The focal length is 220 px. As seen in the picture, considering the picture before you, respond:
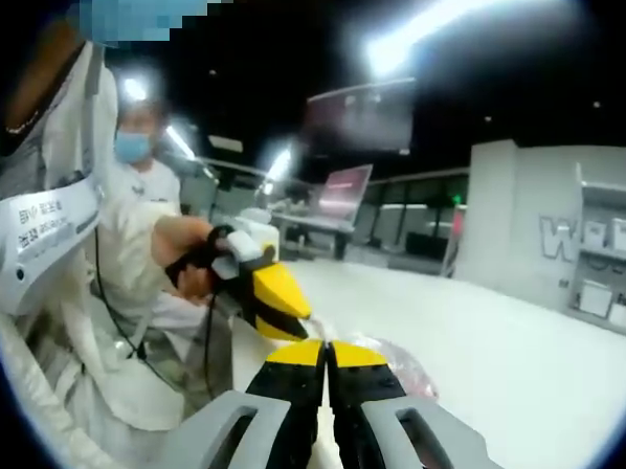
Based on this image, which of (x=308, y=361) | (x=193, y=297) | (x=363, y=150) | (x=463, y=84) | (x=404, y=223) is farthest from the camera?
(x=404, y=223)

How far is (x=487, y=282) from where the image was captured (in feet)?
6.439

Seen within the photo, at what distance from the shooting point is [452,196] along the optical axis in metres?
3.111

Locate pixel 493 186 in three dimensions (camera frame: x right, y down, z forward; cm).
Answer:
(227.8, -62.3, 207.9)

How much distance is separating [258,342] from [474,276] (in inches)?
111.14

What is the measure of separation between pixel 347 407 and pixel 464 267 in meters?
2.947

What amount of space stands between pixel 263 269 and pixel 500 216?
2.913 metres

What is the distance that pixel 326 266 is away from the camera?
676mm

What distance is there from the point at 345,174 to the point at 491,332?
0.790 meters

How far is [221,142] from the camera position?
401.5 cm

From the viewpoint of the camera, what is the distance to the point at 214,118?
11.036 feet

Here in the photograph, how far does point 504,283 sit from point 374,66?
2843 mm

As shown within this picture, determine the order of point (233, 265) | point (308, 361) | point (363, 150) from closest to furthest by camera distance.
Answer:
point (308, 361) → point (233, 265) → point (363, 150)

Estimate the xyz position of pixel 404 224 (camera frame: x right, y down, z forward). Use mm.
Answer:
(1710, -191, 3911)

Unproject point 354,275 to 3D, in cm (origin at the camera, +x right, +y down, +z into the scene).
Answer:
(11.9, 11.9, 62.4)

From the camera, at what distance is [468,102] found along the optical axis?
5.978 ft

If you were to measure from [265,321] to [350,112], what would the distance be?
92.6 centimetres

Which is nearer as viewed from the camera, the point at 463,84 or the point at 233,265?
the point at 233,265

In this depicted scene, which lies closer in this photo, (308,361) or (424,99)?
(308,361)

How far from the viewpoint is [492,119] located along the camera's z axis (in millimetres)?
1854

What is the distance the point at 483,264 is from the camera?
2.069 m

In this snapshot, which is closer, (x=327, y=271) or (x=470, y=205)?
(x=327, y=271)

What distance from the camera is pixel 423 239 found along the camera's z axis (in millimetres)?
3342
